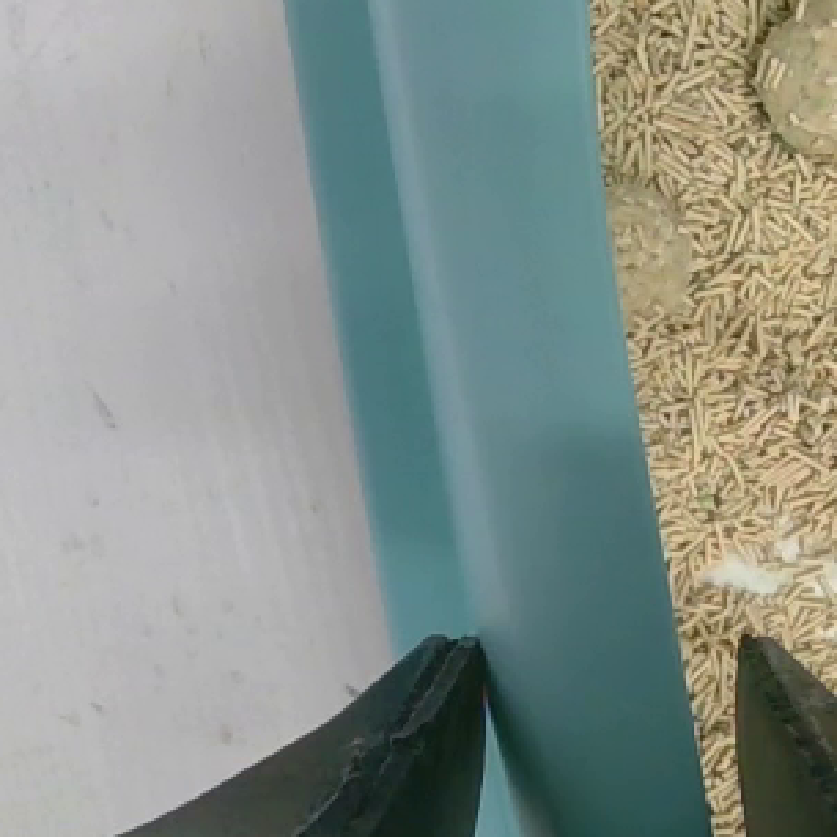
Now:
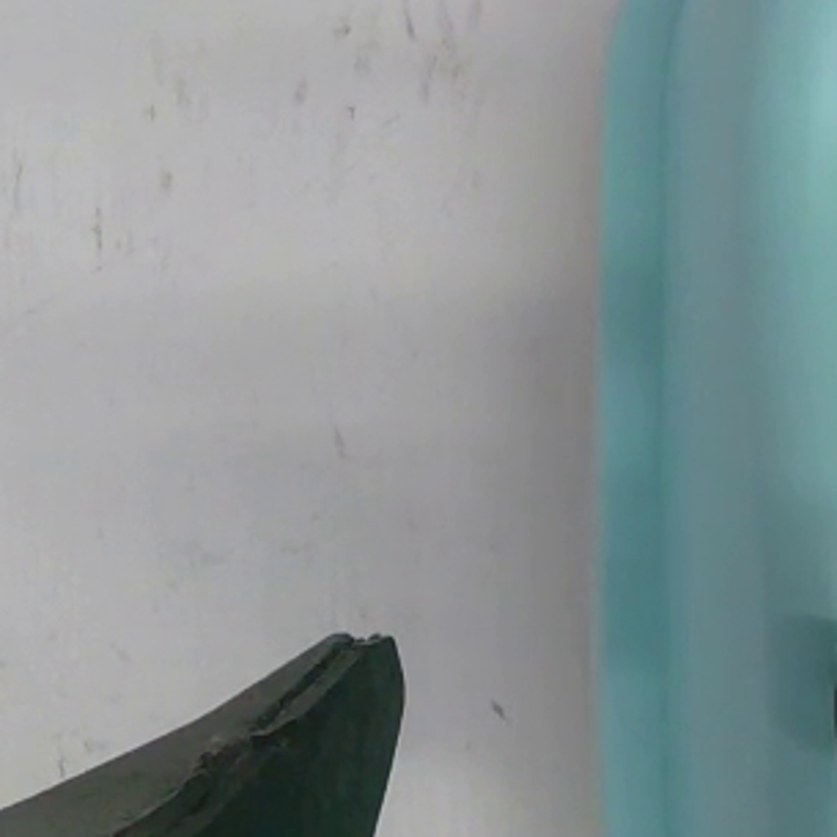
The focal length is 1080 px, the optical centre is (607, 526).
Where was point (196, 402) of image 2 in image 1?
out of view
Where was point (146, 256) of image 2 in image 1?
out of view
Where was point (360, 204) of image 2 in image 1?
[63, 99]
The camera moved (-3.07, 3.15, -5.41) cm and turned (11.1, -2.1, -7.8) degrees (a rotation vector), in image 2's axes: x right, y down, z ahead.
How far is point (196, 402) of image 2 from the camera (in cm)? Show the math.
Match in image 1: out of view, so can't triangulate
Depth by eye ≈ 31.8 cm
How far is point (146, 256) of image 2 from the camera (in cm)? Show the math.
Match in image 1: out of view, so can't triangulate
Depth by eye ≈ 31.9 cm
